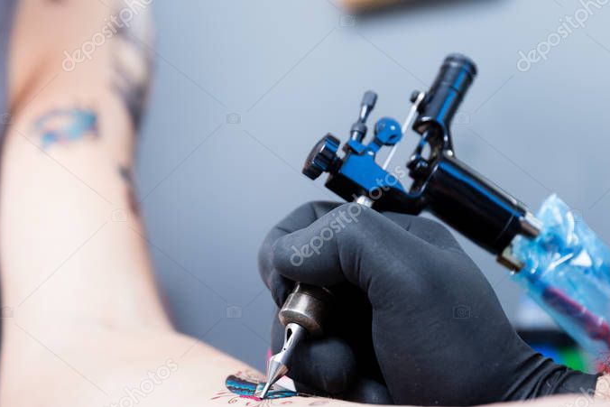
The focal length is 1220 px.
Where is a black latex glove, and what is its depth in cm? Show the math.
Pixel: (402, 313)
Edge pixels: (267, 238), (591, 391)
Size in the image = √((591 − 267)² + (391 − 238)²) = 358 px
True size ≈ 15.3 cm
Depth = focal length × true size ÷ size in the image = 1220 × 15.3 ÷ 358 = 52.1 cm
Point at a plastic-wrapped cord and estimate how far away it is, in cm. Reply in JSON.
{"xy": [597, 294], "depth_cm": 59.1}
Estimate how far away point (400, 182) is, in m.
0.568
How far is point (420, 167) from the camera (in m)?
0.572
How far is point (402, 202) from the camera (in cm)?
57.0
